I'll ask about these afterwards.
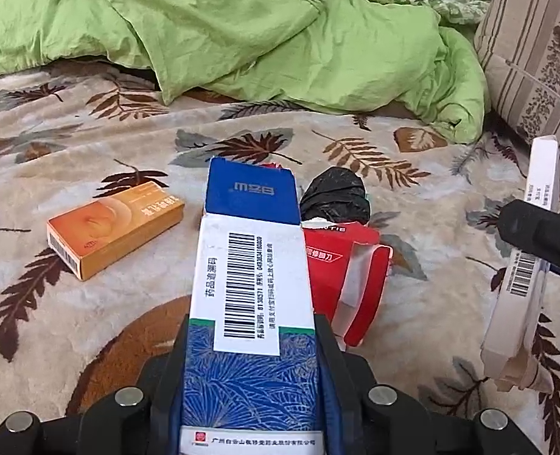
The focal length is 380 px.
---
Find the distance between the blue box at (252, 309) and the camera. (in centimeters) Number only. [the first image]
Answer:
10.0
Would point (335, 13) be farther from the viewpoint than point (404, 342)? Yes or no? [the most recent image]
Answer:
Yes.
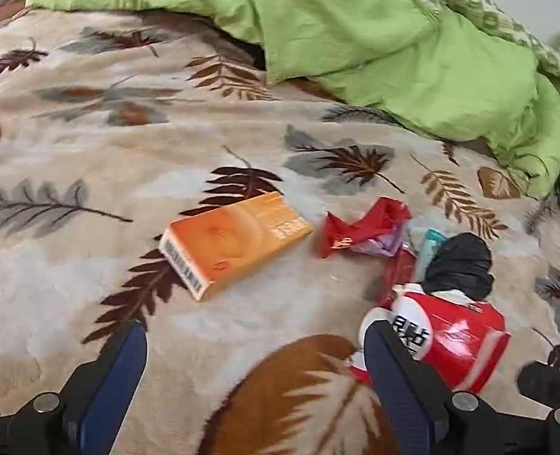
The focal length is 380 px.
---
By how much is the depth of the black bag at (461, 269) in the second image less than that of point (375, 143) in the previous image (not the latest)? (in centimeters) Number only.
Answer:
31.5
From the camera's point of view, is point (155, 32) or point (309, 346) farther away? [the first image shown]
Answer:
point (155, 32)
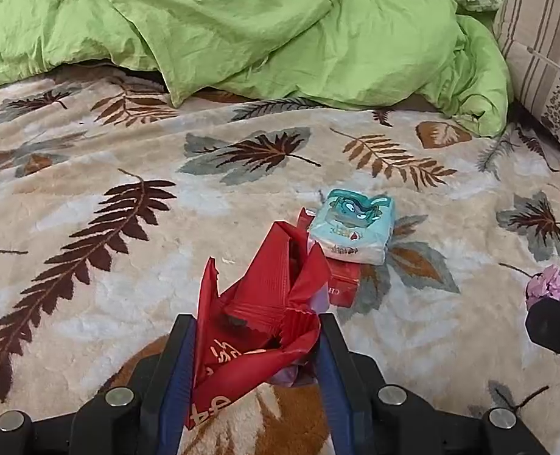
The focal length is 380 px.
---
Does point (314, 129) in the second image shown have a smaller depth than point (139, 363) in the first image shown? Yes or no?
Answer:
No.
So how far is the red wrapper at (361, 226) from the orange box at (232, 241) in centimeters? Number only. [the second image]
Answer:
11.8
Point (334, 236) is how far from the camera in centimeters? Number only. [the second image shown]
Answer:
29.7
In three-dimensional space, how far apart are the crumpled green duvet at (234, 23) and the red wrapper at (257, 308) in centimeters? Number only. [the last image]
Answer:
50.3
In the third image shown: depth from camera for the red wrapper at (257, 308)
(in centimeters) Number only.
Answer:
11.7
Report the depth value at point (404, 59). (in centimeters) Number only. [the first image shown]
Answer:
64.3
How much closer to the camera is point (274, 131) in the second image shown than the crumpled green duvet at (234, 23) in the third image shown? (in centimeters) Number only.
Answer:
9.3
